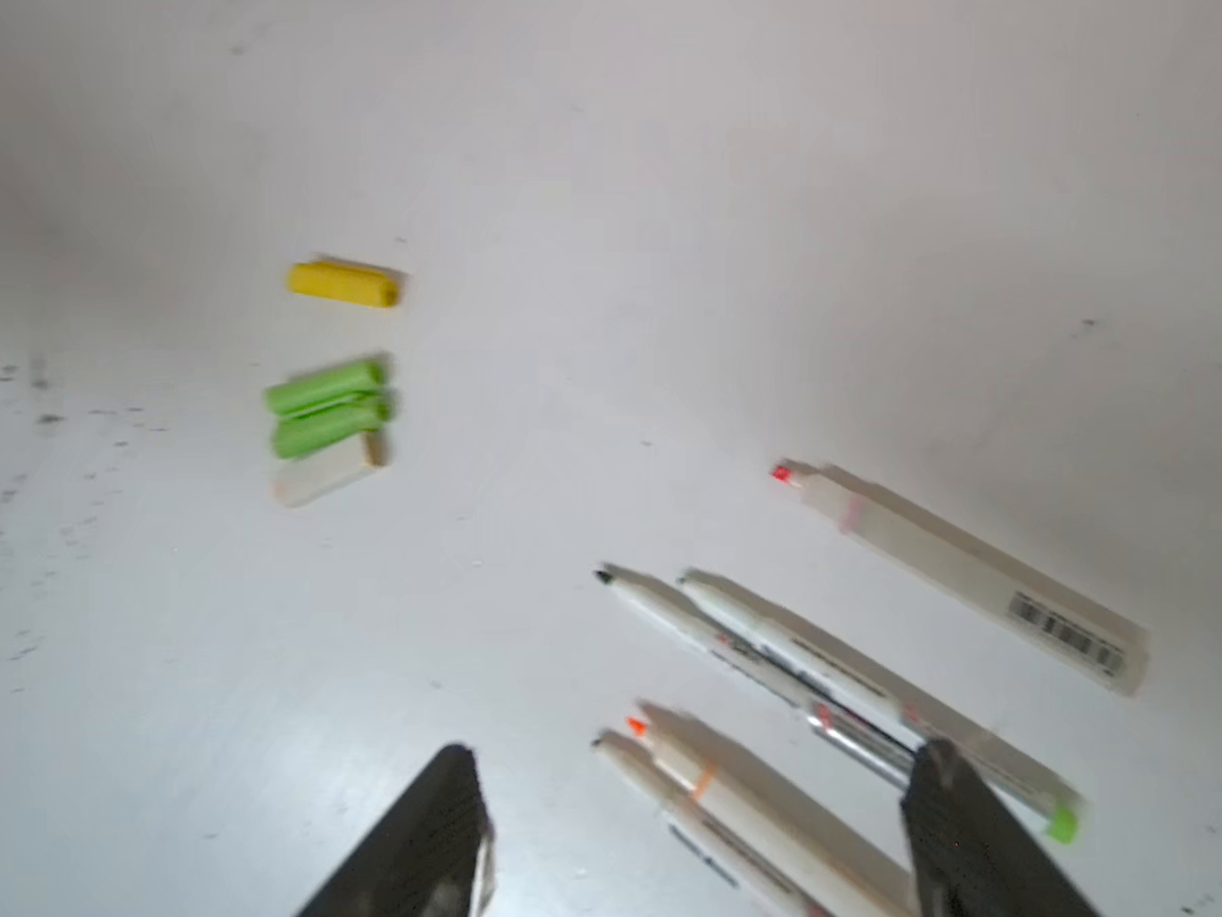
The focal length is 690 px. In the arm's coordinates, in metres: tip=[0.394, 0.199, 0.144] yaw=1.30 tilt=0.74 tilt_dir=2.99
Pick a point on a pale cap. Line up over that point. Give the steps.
Pale cap: pixel (324, 480)
Going straight down, the gripper lands at: (731, 671)
Error right in the image: about -0.149 m
Error up in the image: about 0.062 m
Image right, in the arm's axes = (cos(yaw), sin(yaw)) = (cos(1.30), sin(1.30)) = (0.267, 0.964)
Image up, in the arm's axes = (-sin(yaw), cos(yaw)) = (-0.964, 0.267)
Move = error right * image right + error up * image up = -0.149 * (0.267, 0.964) + 0.062 * (-0.964, 0.267) = (-0.100, -0.127) m
Target = tip + move = (0.394, 0.199) + (-0.100, -0.127) = (0.294, 0.072) m
Distance to move = sqrt((-0.100)^2 + (-0.127)^2) = 0.162 m
Lined up before moving (within 0.02 m)? 0.162 >= 0.02, so no
